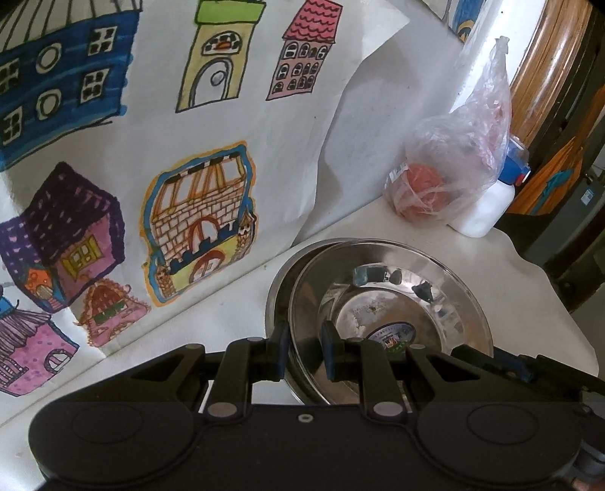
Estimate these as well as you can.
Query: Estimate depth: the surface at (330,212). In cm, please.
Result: 29 cm.
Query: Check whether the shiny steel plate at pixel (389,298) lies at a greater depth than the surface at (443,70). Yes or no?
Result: no
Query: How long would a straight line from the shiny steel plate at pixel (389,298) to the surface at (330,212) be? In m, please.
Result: Around 0.13 m, point to point.
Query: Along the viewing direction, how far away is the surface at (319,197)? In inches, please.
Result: It's about 10 in away.
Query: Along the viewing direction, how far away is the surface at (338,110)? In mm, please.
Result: That's 181 mm.
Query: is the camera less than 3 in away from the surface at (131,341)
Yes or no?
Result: no
